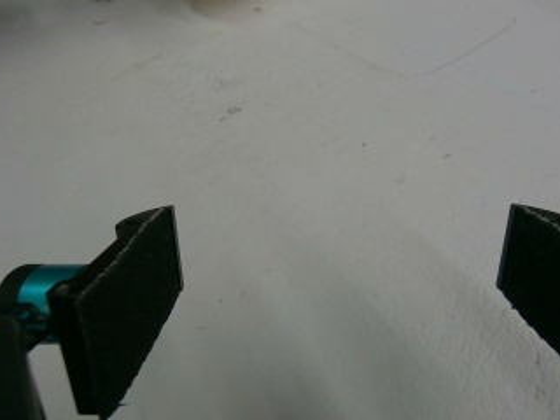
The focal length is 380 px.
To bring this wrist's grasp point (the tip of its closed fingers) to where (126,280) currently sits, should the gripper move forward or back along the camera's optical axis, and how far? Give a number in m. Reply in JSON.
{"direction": "back", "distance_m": 0.037}

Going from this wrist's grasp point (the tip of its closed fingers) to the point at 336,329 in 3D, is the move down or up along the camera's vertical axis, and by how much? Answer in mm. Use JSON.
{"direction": "down", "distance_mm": 38}

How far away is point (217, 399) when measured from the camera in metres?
0.128

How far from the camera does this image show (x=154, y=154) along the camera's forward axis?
0.213m

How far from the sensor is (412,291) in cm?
14.7

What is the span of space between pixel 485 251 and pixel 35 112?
271 mm

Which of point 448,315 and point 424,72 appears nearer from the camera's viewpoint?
point 448,315

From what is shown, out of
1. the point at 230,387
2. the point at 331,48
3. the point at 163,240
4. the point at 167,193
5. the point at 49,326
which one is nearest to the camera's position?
the point at 49,326

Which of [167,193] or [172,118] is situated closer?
[167,193]

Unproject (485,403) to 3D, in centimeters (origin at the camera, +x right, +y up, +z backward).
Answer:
(6.7, -6.3, -11.9)

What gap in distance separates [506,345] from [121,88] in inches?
10.29

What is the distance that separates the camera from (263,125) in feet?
0.729

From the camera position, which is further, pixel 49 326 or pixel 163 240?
pixel 163 240

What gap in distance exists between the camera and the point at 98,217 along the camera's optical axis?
0.186 m

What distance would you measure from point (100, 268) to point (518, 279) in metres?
0.091

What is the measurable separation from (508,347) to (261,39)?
25.9cm

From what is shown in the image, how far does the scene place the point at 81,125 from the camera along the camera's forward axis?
0.236 m

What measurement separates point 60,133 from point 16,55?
0.125 metres

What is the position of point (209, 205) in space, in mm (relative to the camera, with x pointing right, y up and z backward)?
(-34, 2, -185)

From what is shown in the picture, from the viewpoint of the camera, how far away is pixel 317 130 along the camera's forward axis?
0.215m

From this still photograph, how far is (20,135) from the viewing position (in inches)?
9.21

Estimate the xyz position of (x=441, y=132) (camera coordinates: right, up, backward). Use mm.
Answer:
(90, 43, -207)

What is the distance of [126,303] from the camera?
0.074 metres

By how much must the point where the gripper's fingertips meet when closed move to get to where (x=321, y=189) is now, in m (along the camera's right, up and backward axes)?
(0.006, 0.016, -0.074)

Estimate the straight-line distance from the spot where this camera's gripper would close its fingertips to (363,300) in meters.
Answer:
0.048

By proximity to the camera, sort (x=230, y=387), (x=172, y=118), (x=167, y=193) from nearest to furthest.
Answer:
(x=230, y=387) → (x=167, y=193) → (x=172, y=118)

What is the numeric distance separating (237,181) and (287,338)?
8.6cm
